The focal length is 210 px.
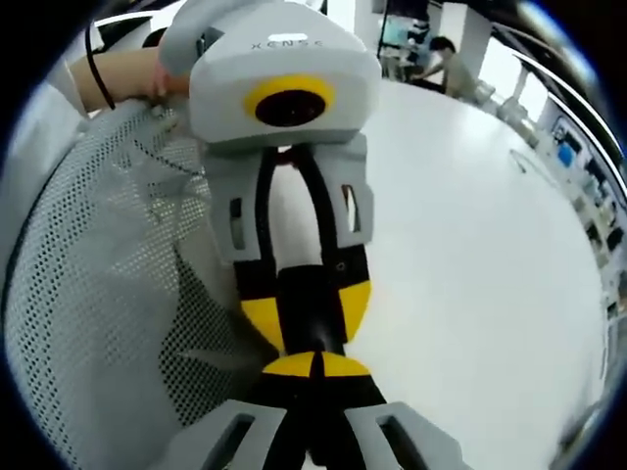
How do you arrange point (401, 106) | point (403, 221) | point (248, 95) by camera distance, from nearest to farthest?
point (248, 95) → point (403, 221) → point (401, 106)

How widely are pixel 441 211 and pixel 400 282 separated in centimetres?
11.0

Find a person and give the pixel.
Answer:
[446,64]

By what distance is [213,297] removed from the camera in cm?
14.5

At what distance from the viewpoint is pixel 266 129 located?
0.208 ft

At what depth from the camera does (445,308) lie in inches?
5.93

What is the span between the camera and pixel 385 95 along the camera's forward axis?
1.308 feet

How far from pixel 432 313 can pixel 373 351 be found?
6.1cm

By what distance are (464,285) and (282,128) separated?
19.9 cm

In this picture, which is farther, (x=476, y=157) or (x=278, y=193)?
(x=476, y=157)

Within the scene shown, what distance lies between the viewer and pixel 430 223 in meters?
0.19

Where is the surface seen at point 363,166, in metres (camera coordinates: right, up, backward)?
(0.024, 0.042, -0.095)

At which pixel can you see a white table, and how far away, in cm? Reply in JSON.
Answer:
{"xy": [470, 245], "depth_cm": 18.3}

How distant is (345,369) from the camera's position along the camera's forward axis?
0.262 feet

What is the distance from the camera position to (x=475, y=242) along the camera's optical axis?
0.18m

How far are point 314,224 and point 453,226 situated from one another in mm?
154

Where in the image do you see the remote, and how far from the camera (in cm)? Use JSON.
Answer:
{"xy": [309, 308], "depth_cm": 12.1}

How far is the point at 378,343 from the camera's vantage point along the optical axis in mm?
139

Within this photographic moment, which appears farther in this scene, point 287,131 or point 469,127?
point 469,127

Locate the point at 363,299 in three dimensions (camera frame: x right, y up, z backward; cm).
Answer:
(2.7, -2.6, -11.0)
